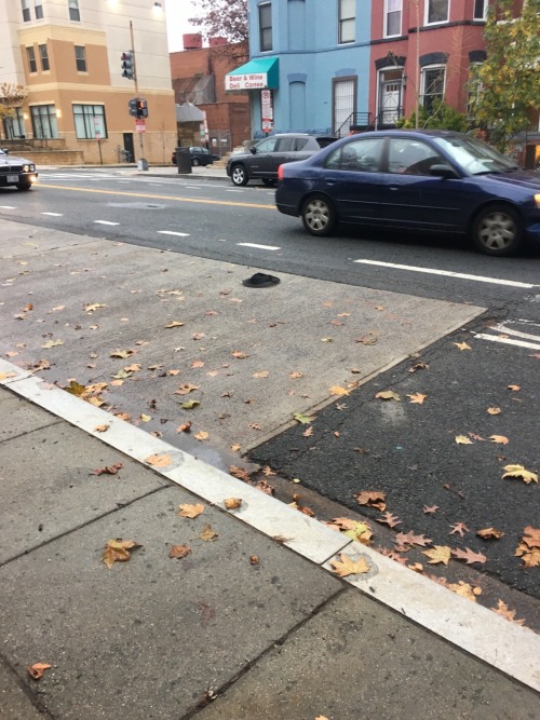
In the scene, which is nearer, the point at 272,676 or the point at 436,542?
the point at 272,676

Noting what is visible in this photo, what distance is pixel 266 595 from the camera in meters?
2.65

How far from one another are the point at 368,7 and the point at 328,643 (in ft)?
91.9

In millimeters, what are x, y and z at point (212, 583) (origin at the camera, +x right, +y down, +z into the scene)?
(-248, 960, 2727)

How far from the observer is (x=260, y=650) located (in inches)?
93.4

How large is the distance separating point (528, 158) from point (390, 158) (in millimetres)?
14195

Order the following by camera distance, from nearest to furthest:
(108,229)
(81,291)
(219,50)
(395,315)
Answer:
1. (395,315)
2. (81,291)
3. (108,229)
4. (219,50)

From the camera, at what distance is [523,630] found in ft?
8.12

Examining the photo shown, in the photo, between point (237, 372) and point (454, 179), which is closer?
point (237, 372)

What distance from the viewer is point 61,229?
11.9m

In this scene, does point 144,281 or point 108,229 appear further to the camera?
point 108,229

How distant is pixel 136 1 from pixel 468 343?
53007mm

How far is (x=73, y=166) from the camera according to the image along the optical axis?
1620 inches

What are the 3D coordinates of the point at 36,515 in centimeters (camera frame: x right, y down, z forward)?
(-119, 79, 323)

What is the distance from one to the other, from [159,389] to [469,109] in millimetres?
20278

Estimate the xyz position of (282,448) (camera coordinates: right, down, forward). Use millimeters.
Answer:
(77, 551, 3949)

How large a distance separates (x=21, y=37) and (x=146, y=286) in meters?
47.0

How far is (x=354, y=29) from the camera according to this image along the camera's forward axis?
86.5 ft

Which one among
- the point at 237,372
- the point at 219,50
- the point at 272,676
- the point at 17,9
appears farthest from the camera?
the point at 219,50

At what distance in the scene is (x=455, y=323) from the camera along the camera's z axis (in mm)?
5934

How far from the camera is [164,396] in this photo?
4.74 m

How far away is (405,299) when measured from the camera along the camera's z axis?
22.0 feet

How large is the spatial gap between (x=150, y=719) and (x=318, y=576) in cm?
92
